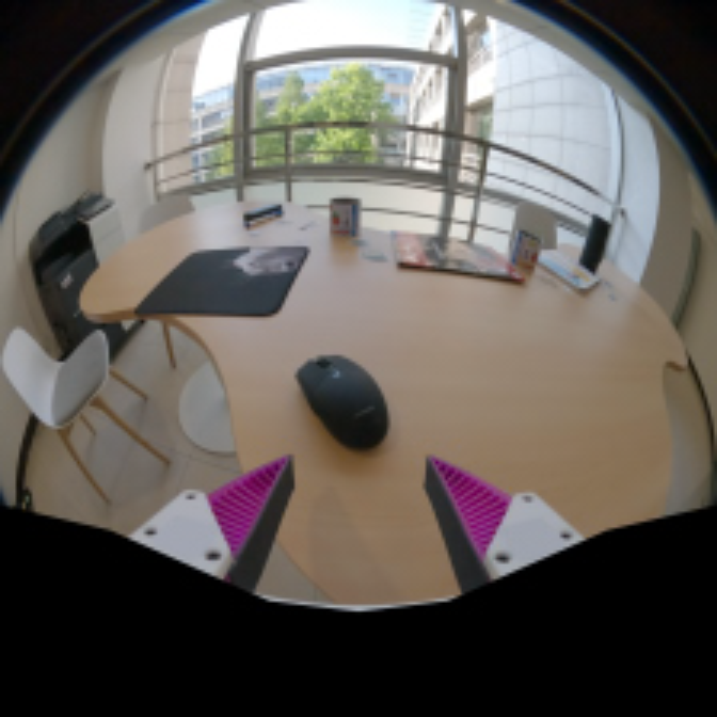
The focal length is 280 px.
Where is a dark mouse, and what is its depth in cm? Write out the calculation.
Location: (340, 392)
Edges: (320, 419), (374, 378)
Span in the image = √((374 - 320)² + (419 - 378)²) = 68 px
Actual span ≈ 5.9 cm
Depth = focal length × actual span / span in the image = 280 × 5.9 / 68 = 24.3 cm
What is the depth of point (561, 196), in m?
1.392
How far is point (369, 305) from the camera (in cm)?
39.5
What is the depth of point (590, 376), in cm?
31.0
